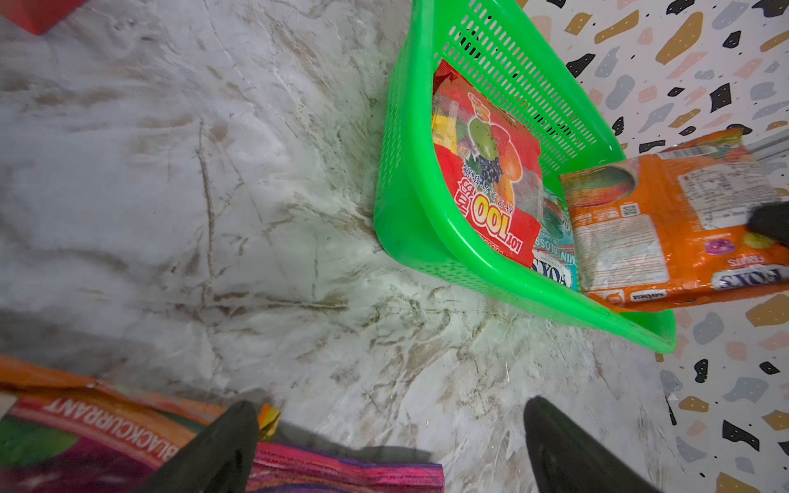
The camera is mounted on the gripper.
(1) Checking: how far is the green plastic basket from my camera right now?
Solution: 10.3 inches.
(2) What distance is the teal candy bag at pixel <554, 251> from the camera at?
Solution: 11.7 inches.
